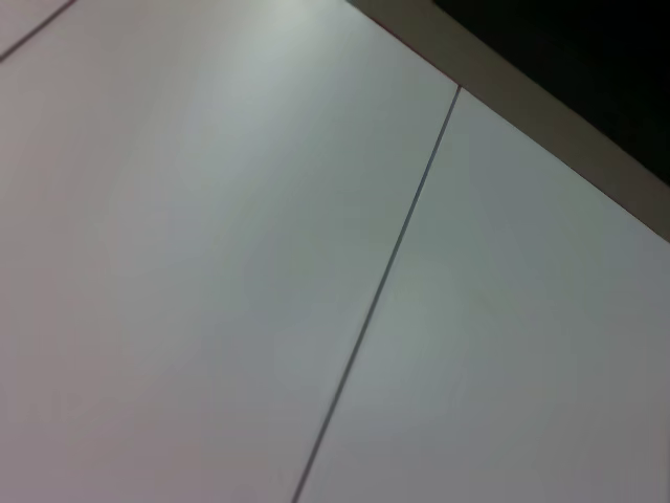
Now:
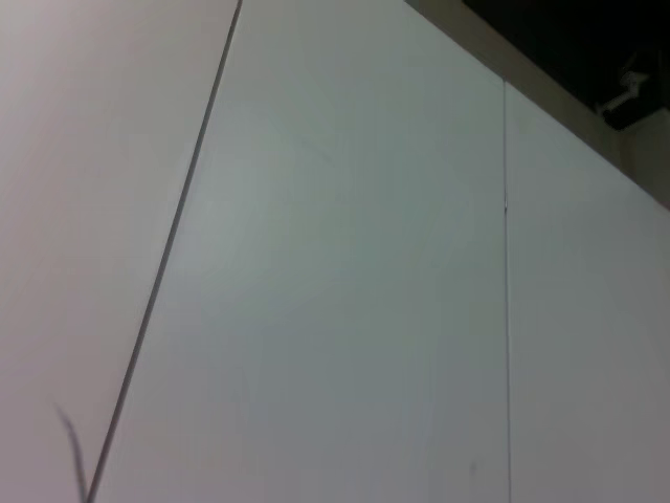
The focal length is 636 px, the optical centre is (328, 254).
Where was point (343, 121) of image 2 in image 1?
[509, 273]
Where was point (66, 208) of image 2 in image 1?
[272, 325]
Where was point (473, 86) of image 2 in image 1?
[641, 251]
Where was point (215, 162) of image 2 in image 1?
[391, 300]
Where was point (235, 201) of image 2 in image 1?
[404, 336]
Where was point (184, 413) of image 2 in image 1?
out of view
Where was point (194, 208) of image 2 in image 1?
[369, 337]
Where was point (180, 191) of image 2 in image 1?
[360, 321]
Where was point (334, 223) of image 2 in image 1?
[491, 367]
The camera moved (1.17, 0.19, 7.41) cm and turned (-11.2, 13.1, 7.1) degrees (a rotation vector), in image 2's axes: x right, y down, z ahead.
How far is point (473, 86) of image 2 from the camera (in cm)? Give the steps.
Same point in image 1: (641, 251)
Lens distortion: small
With the camera's turn undone = (641, 251) rotated by (11.2, -13.1, -7.1) degrees = (471, 102)
Shift in y = 102 - 86 = 16 px
Pixels from centre = 102 - 254 = -152 px
Depth = (focal length · move down - pixels from centre · move ahead) / shift = (636 · 0.19 - (-152) · 7.41) / 16 = (120.84 - (-1126.32)) / 16 = 1247.16 / 16 = 77.9 cm
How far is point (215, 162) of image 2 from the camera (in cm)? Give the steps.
Same point in image 1: (391, 300)
Lens distortion: small
With the camera's turn undone = (391, 300) rotated by (11.2, -13.1, -7.1) degrees = (242, 176)
Shift in x = 242 - 215 = 27 px
Pixels from centre = 242 - 328 = -86 px
Depth = (focal length · move right - pixels from centre · move ahead) / shift = (636 · 1.17 - (-86) · 7.41) / 27 = (744.12 - (-637.26)) / 27 = 1381.38 / 27 = 51.2 cm
